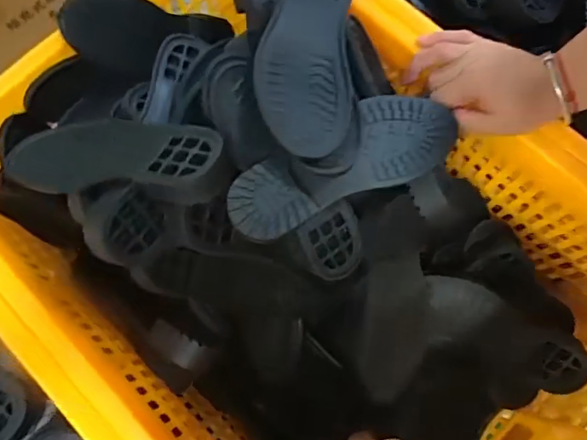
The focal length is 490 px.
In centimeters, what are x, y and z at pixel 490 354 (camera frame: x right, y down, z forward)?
(20.3, 13.8, 50.2)

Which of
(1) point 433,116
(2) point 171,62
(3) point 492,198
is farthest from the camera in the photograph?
(3) point 492,198

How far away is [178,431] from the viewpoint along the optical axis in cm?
43.1

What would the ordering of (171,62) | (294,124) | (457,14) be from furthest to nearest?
1. (457,14)
2. (171,62)
3. (294,124)

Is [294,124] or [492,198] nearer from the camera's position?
[294,124]

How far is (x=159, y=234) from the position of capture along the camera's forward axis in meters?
0.393

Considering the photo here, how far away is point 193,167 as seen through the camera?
0.354 meters

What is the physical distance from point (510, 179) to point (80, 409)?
0.436 metres

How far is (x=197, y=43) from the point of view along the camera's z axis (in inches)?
18.79

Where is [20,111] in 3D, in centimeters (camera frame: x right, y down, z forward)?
(-26.7, -10.6, 47.6)

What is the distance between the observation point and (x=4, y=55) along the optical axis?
1.083m

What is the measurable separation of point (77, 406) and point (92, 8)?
0.347m

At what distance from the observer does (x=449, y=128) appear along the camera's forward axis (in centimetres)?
41.1

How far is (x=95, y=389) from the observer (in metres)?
0.389

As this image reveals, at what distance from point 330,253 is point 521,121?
199 millimetres

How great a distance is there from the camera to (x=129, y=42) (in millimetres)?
477

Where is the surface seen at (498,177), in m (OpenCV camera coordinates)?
(0.212, -0.044, 0.498)

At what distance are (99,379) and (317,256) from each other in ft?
0.666

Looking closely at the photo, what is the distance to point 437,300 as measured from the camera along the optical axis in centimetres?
49.4

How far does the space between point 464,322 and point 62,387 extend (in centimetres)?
36.9

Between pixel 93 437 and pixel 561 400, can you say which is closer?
pixel 93 437

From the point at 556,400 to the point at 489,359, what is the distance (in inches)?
2.89

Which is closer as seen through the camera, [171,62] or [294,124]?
[294,124]
